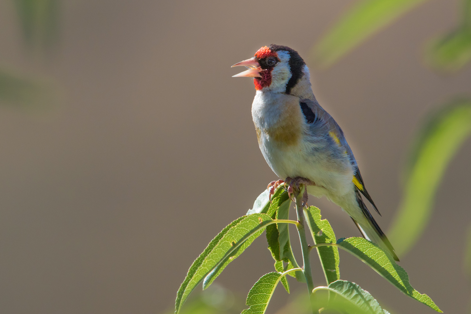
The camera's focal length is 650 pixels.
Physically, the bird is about 12.0 cm in length.
